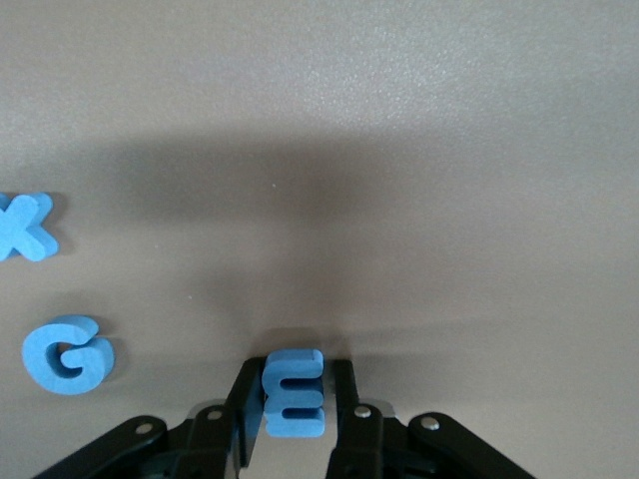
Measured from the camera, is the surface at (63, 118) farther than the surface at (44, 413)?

no

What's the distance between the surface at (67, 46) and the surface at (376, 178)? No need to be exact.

0.11 m

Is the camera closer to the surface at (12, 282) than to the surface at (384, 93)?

no

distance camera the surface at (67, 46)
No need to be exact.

0.12 m

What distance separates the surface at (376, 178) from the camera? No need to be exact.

0.13 m

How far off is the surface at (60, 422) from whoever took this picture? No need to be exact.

0.16 m

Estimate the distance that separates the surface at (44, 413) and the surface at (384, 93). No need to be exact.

0.19 m

